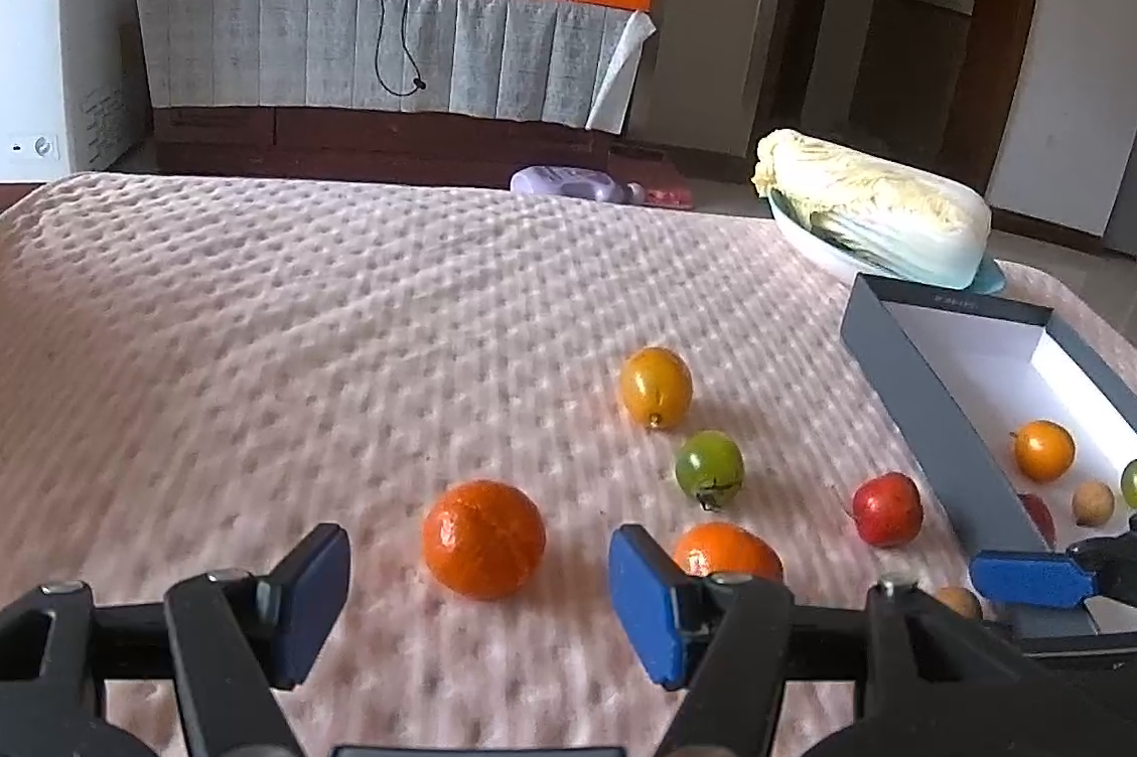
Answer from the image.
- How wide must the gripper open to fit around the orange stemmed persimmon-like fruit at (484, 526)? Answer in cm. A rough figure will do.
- ~4 cm
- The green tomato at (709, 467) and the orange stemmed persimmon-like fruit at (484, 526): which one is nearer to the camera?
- the orange stemmed persimmon-like fruit
